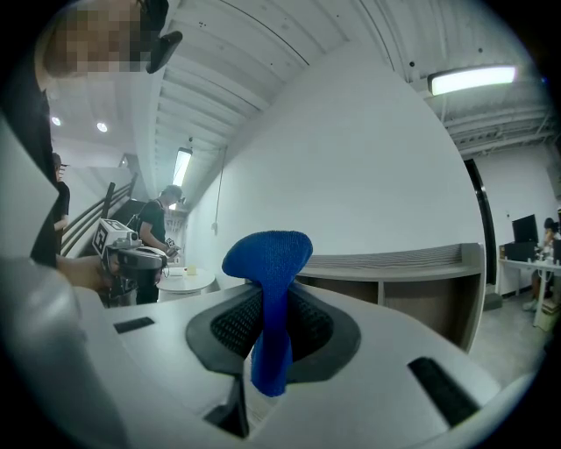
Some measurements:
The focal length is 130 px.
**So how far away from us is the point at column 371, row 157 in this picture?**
~42 centimetres.

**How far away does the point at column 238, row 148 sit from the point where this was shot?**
~144 centimetres.

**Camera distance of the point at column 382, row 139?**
~39 centimetres.

